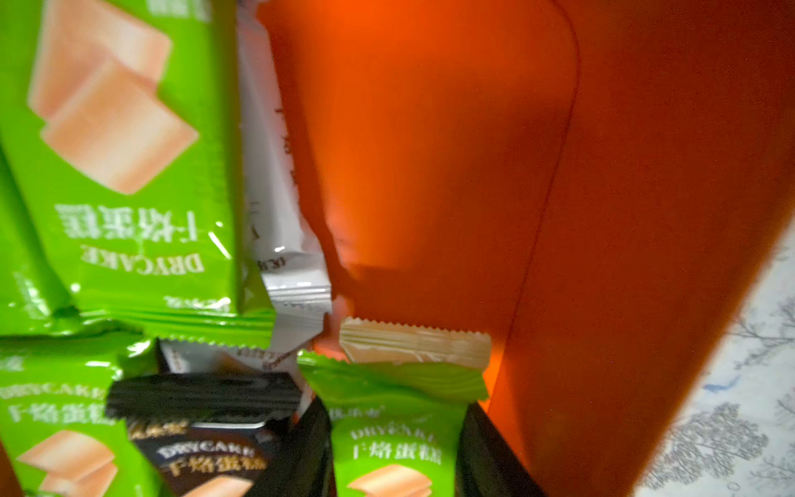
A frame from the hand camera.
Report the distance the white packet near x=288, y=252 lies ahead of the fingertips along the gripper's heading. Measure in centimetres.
Around 1.1 cm
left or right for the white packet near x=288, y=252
Left
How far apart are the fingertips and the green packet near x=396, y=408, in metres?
Around 0.022 m
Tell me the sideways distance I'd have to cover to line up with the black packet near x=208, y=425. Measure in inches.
Left 2.0 in
